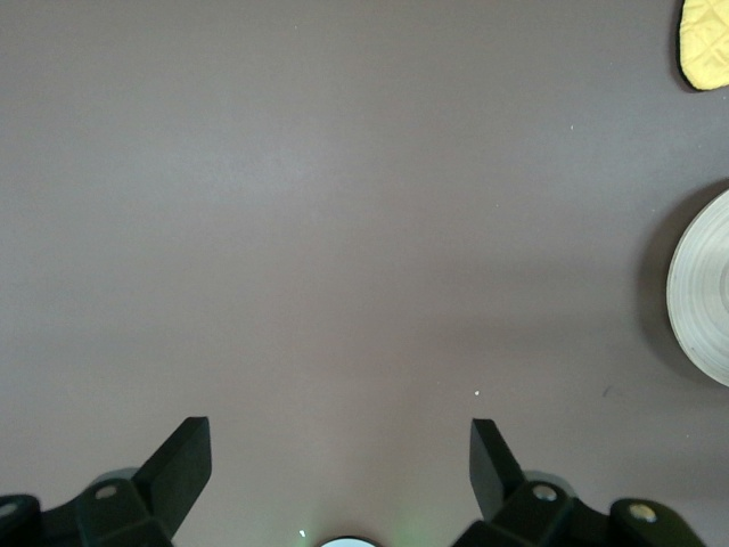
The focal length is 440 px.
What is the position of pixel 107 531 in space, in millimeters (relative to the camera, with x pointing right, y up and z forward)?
(-52, -50, 87)

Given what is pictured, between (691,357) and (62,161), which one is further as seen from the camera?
(62,161)

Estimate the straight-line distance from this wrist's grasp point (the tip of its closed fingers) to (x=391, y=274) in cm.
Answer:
47.3

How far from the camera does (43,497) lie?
0.72m

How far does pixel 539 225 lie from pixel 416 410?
0.32 m

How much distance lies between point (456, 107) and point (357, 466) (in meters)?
0.55

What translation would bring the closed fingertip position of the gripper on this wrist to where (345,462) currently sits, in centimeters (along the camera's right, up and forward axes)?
(-2.4, -22.2, 51.7)

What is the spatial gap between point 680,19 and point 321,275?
22.54 inches

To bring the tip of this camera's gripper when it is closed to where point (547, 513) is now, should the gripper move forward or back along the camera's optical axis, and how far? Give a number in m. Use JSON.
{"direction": "back", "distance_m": 0.066}

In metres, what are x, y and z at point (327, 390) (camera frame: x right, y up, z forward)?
(-0.061, -0.168, 0.664)

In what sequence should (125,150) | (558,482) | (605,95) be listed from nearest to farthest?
(605,95)
(125,150)
(558,482)

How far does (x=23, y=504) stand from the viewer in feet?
0.32

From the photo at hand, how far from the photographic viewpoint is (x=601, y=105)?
583mm

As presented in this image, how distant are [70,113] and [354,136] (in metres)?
0.41

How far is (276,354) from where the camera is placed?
2.164 feet

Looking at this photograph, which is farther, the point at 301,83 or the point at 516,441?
the point at 516,441

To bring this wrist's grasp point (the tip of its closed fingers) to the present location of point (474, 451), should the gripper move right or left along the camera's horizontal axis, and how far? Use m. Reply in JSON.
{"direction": "right", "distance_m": 0.045}

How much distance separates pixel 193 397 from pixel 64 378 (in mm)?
207

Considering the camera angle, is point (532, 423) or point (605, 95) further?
point (532, 423)

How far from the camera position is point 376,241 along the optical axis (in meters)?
0.62

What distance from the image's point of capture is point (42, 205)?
2.114 feet

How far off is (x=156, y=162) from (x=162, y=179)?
2.5 cm

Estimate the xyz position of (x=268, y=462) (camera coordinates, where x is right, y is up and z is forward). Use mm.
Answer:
(-156, -288, 688)

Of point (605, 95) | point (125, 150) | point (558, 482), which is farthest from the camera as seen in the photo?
point (558, 482)

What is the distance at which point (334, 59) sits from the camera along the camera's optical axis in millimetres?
591

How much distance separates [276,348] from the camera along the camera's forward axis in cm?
65.8

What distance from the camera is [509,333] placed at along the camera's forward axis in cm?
63.6
